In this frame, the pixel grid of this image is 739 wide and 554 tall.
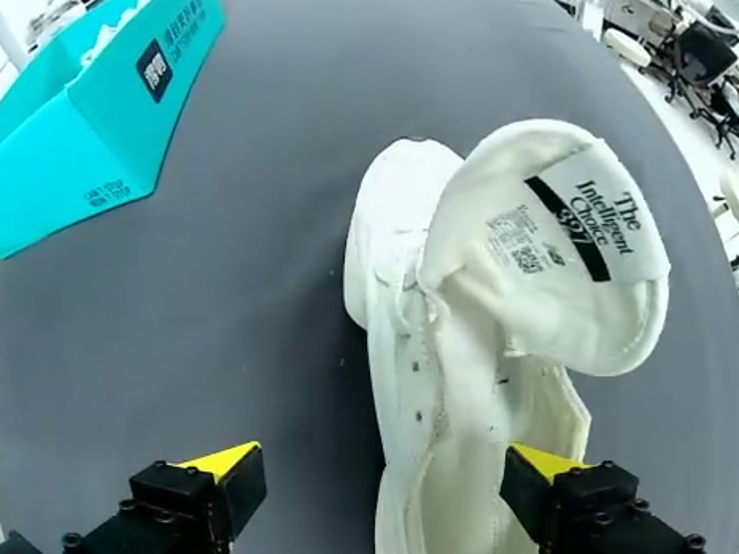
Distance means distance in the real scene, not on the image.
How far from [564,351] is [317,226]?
0.185 meters

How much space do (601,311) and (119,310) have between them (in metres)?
0.296

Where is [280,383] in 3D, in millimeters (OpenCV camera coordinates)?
(-56, 65, 196)

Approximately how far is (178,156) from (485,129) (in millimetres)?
284

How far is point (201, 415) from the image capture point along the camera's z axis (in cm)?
18.7

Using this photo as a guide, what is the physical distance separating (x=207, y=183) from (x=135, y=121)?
0.094 m

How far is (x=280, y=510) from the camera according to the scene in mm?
166

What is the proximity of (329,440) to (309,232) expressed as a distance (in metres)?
0.140

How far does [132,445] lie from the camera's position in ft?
0.576

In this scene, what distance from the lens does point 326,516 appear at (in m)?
0.166

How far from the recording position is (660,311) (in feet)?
0.192

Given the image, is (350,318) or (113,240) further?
(113,240)

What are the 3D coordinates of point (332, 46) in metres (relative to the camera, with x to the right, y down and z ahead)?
(-0.046, -0.276, 0.329)

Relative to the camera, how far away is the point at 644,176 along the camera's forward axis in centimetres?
27.5

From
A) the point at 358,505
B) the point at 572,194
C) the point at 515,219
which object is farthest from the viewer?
the point at 358,505

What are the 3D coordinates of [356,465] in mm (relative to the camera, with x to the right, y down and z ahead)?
(-9, 113, 179)

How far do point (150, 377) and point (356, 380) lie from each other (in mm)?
150

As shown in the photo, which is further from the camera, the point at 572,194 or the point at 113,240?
the point at 113,240

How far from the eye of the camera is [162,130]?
0.261 metres

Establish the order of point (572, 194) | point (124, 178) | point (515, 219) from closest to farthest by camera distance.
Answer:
1. point (572, 194)
2. point (515, 219)
3. point (124, 178)

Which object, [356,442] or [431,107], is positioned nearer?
[356,442]

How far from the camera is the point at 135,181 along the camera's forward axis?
0.230m

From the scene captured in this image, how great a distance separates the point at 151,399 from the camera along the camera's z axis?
0.189 meters
